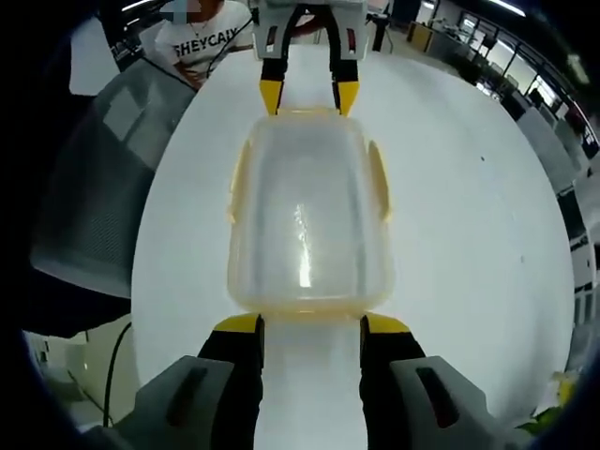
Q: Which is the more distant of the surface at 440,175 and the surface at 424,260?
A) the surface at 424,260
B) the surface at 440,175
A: B) the surface at 440,175
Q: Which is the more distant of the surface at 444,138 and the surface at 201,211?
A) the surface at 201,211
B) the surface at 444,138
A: B) the surface at 444,138
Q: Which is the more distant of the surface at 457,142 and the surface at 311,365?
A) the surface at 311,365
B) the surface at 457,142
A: B) the surface at 457,142
